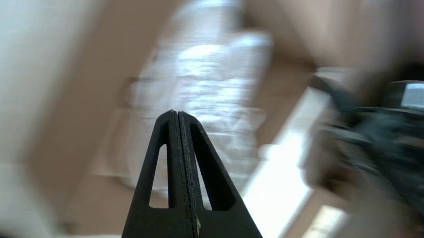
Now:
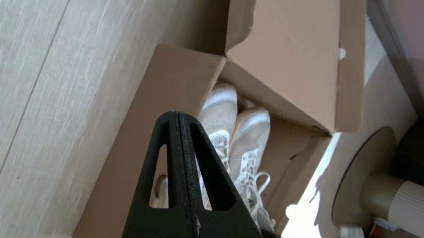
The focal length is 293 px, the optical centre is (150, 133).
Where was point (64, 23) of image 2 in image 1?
out of view
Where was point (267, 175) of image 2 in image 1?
[258, 118]
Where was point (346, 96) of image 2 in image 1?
[350, 32]
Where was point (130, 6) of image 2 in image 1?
out of view
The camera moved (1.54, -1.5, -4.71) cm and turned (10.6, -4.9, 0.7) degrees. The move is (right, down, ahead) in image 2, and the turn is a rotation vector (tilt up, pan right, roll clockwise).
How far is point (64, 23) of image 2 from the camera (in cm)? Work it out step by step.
Same point in image 1: out of view, so can't triangulate
Depth: about 29.5 cm
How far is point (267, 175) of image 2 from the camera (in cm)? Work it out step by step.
Same point in image 1: (258, 118)
Lens distortion: small
Without the rotation = (258, 118) rotated by (-10.6, 4.9, -0.7) degrees = (289, 171)
Parallax in x = 289 - 267 = 22 px
Pixels from centre = 289 - 150 = 139 px
Depth = (focal length * move right - pixels from centre * move ahead) / parallax = (293 * 1.54 - 139 * (-4.71)) / 22 = (451.22 - (-654.69)) / 22 = 1105.91 / 22 = 50.3 cm
